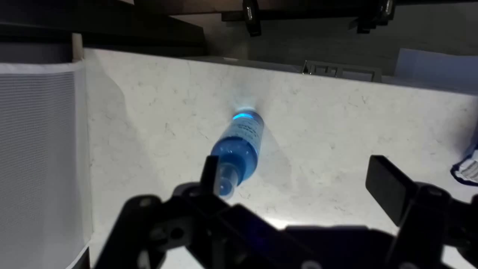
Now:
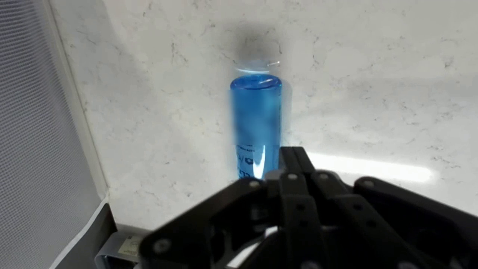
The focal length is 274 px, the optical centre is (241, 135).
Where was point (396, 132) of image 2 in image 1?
[311, 189]
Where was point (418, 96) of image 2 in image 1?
[321, 165]
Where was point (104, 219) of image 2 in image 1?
[82, 262]
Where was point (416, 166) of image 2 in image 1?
[327, 214]
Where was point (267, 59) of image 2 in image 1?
hidden
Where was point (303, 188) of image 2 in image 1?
on the gripper
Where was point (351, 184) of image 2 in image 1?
[286, 228]
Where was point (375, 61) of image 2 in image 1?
[293, 142]
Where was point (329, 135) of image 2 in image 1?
[268, 189]
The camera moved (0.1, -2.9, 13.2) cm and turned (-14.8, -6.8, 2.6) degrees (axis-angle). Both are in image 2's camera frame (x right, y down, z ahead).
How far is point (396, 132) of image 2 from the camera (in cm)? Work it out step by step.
Match in image 1: (311, 189)
Lens distortion: small
With the camera's turn undone = (311, 189) rotated by (14.8, 6.8, -2.6) degrees = (346, 114)
Shift in x = 346 − 396 = -50 px
Pixels from centre = 346 − 241 = 105 px
Depth = (focal length × move right − pixels from centre × move ahead) / shift = (274 × 0.1 − 105 × 13.2) / (-50) = (27.4 − 1386) / (-50) = -1358.6 / (-50) = 27.2 cm
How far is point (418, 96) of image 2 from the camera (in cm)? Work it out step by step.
Match in image 1: (321, 165)
Lens distortion: small
With the camera's turn undone = (321, 165) rotated by (14.8, 6.8, -2.6) degrees = (358, 89)
Shift in x = 358 − 418 = -60 px
Pixels from centre = 358 − 241 = 117 px
Depth = (focal length × move right − pixels from centre × move ahead) / shift = (274 × 0.1 − 117 × 13.2) / (-60) = (27.4 − 1544.4) / (-60) = -1517 / (-60) = 25.3 cm
